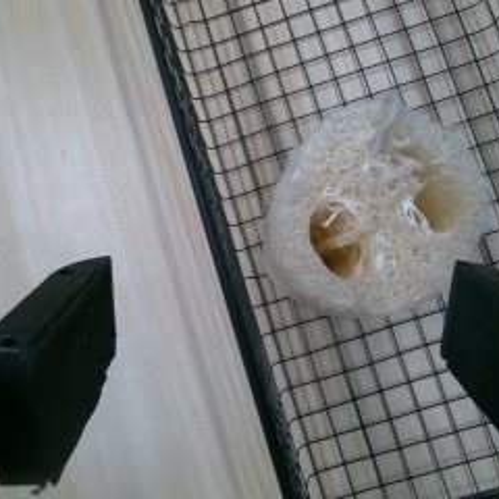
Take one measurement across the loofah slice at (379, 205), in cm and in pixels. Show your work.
Real size ≈ 6.3 cm
Edge pixels: (317, 311), (430, 121)
Size in pixels = sqrt((430 - 317)^2 + (311 - 121)^2) = 221 px
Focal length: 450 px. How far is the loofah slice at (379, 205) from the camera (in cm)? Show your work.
Distance from the camera = focal length * real size / size in pixels = 450 * 6.3 / 221 = 12.8 cm
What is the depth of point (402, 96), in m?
0.214
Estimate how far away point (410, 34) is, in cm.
21.6
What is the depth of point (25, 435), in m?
0.065
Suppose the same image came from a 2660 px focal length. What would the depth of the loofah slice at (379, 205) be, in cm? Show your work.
Distance from the camera = focal length * real size / size in pixels = 2660 * 6.3 / 221 = 75.8 cm
